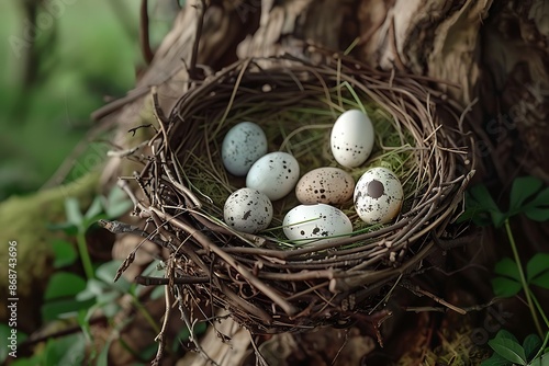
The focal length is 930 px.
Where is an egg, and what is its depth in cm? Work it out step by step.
Position in the image: (316, 224)
Endpoints: (283, 225), (351, 224)
Apparent span = sqrt((351 - 283)**2 + (225 - 224)**2) = 68 px
Real span ~ 3.0 cm
Distance = focal length * real span / apparent span = 930 * 3.0 / 68 = 41.0 cm
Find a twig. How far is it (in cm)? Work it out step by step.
Position in the image: (166, 281)
Endpoints: (135, 281), (209, 279)
Apparent span = sqrt((209 - 135)**2 + (281 - 279)**2) = 74 px
Real span ~ 3.0 cm
Distance = focal length * real span / apparent span = 930 * 3.0 / 74 = 37.7 cm
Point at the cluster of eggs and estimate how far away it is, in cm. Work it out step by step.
Position in the image: (311, 186)
Endpoints: (225, 167), (401, 186)
Apparent span = sqrt((401 - 225)**2 + (186 - 167)**2) = 177 px
Real span ~ 8.2 cm
Distance = focal length * real span / apparent span = 930 * 8.2 / 177 = 43.1 cm
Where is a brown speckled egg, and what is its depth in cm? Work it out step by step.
Position in the image: (325, 186)
Endpoints: (295, 190), (354, 183)
Apparent span = sqrt((354 - 295)**2 + (190 - 183)**2) = 59 px
Real span ~ 2.7 cm
Distance = focal length * real span / apparent span = 930 * 2.7 / 59 = 42.6 cm
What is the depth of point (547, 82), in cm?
46.9
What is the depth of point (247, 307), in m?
0.369
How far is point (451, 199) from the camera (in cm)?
39.3
